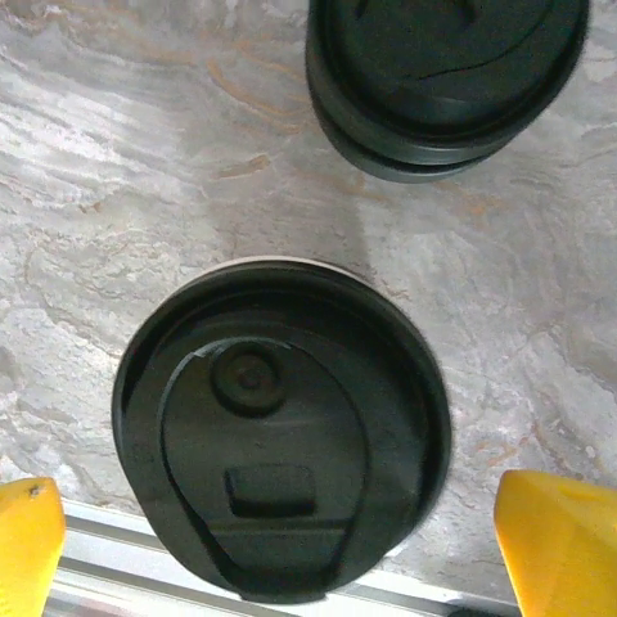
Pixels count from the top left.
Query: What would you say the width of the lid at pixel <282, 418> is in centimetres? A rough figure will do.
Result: The lid at pixel <282, 418>: about 8 cm.
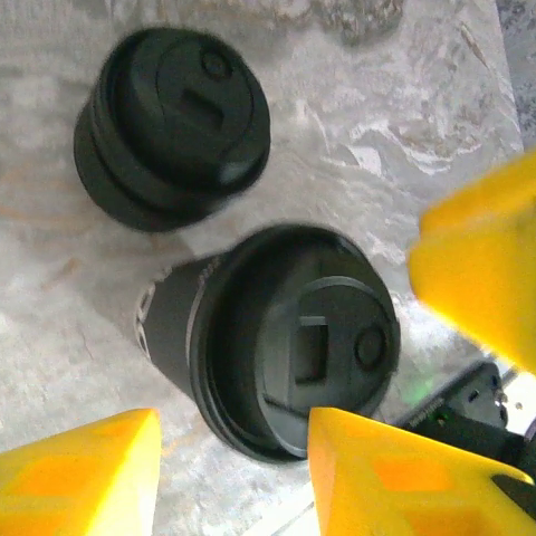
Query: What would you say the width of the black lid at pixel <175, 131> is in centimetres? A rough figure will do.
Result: The black lid at pixel <175, 131>: about 8 cm.
